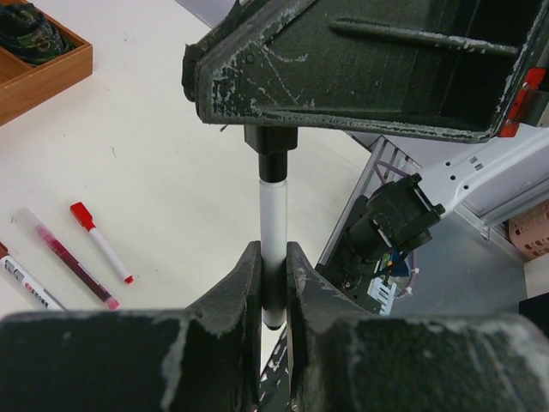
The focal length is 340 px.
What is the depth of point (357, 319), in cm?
3.4
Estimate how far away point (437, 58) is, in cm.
8.8
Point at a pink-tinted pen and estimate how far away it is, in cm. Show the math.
Position in the image: (26, 218)
Opposite edges: (18, 211), (118, 305)
Apparent size = √((118 - 18)² + (305 - 211)²) = 137 px
Actual size ≈ 14.4 cm
Depth = focal length · actual size / apparent size = 340 · 14.4 / 137 = 35.7 cm
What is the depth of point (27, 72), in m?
0.375
